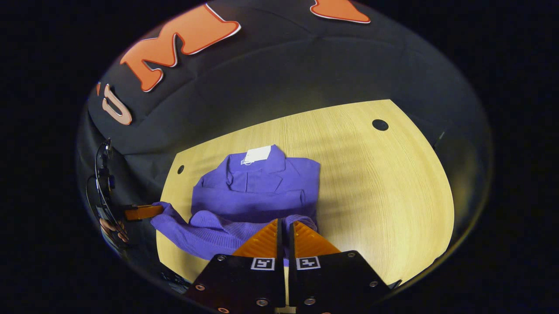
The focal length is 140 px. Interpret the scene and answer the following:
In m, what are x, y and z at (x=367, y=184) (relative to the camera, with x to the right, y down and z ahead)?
(0.206, 0.062, 0.280)

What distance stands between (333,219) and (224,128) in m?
0.518

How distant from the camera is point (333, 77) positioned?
321 millimetres

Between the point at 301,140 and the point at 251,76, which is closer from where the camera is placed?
the point at 251,76

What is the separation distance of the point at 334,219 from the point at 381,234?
12.1cm

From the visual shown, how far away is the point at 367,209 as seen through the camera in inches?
9.67

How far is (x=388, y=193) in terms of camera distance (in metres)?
0.245

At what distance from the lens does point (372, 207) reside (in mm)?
244

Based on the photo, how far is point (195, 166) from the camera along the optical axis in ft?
1.750

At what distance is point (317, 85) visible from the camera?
35.7 centimetres

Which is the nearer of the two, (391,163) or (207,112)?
(391,163)

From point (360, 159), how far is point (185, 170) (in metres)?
0.685

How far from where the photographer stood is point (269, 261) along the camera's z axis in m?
0.065

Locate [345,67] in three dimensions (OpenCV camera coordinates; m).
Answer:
(0.183, -0.299, 0.279)

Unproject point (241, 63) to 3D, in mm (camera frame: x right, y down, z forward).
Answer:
(-97, -276, 259)

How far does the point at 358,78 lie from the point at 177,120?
2.142 ft

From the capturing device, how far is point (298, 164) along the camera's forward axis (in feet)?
1.203

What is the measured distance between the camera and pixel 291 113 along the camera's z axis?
0.488 m

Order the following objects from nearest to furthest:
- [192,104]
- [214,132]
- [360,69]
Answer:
1. [360,69]
2. [192,104]
3. [214,132]

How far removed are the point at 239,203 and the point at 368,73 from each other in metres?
0.581

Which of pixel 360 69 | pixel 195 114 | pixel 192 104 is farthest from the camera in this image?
pixel 195 114

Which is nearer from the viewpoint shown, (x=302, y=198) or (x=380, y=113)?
(x=302, y=198)

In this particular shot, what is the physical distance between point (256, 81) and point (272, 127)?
0.714 ft
